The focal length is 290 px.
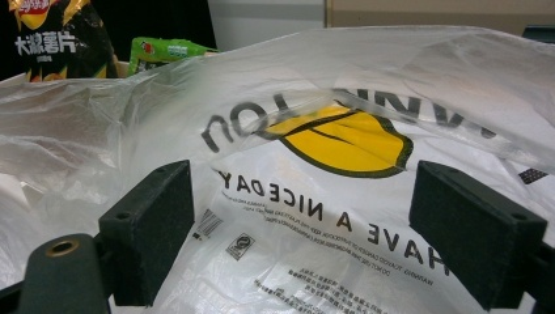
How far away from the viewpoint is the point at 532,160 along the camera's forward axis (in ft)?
0.422

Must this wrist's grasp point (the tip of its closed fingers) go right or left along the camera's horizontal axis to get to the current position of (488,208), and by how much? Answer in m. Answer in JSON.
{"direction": "right", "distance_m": 0.043}

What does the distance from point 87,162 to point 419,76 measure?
0.184 meters

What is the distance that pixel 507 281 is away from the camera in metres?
0.067

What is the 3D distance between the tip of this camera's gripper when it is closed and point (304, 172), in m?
0.118

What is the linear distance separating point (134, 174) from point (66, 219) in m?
0.048

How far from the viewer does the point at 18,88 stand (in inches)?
5.80

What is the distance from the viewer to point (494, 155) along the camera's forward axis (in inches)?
5.47

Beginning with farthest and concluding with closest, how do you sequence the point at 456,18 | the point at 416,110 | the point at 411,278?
the point at 456,18 > the point at 411,278 > the point at 416,110

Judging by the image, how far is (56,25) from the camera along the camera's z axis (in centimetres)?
32.2

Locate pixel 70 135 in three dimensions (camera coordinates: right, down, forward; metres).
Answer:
(-0.117, -0.012, 0.159)

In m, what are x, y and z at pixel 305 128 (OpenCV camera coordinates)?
(0.019, -0.018, 0.188)

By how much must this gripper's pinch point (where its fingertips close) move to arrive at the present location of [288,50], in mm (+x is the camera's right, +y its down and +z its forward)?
(-3, -60, 30)

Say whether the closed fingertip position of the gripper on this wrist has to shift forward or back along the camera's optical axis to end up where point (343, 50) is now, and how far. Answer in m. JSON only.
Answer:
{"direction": "forward", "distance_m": 0.024}

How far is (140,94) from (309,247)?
0.159m

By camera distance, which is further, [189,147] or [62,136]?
[189,147]

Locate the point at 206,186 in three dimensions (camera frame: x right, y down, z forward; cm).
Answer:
(-5.8, 2.4, 23.4)

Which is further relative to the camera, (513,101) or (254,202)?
(254,202)

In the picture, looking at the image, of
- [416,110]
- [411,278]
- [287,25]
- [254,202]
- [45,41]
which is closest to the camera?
[416,110]

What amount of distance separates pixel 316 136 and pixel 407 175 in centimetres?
6.6

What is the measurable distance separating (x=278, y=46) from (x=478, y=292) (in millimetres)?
124

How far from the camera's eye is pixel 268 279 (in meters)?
0.207

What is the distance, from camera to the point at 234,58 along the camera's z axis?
0.149 meters

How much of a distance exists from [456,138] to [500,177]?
0.027m

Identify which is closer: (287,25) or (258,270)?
(258,270)

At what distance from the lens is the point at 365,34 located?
125mm

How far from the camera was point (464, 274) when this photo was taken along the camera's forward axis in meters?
0.078
